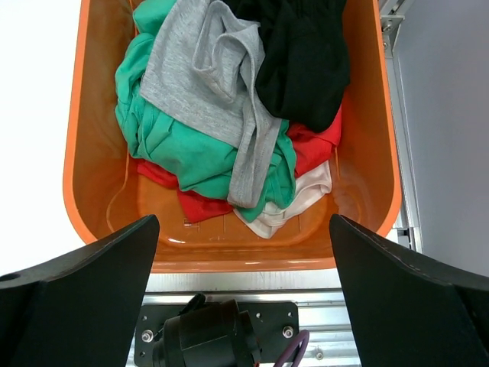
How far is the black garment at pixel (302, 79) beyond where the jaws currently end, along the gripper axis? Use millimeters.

160 millimeters

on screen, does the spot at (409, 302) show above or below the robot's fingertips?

below

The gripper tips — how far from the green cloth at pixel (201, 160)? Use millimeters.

166 millimeters

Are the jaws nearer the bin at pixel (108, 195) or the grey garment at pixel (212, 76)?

the grey garment

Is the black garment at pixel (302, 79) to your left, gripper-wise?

no

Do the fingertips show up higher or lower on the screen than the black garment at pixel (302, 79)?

lower

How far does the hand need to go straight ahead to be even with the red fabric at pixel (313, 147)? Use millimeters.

169 millimeters

